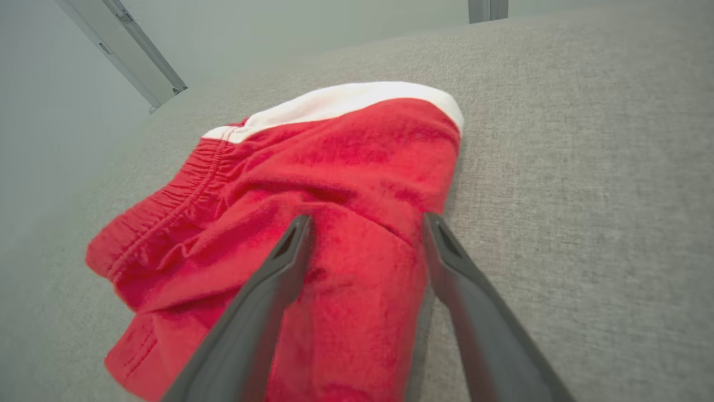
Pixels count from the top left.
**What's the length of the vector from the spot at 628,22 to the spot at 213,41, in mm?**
approximately 932 millimeters

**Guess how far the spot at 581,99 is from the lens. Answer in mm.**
approximately 148 millimeters

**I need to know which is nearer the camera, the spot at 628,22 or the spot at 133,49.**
the spot at 628,22

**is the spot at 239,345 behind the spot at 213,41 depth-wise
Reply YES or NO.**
NO

